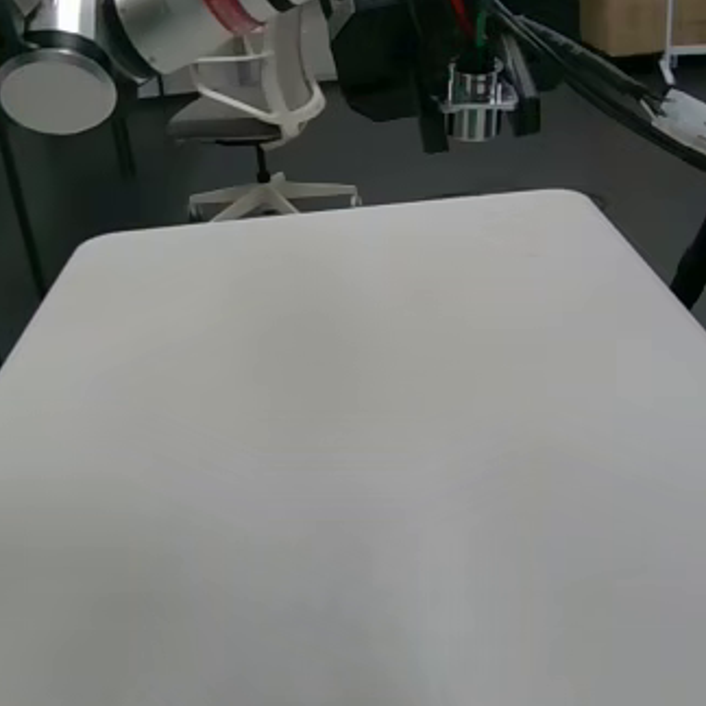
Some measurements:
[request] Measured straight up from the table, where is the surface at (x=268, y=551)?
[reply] It's 0.000 meters up.
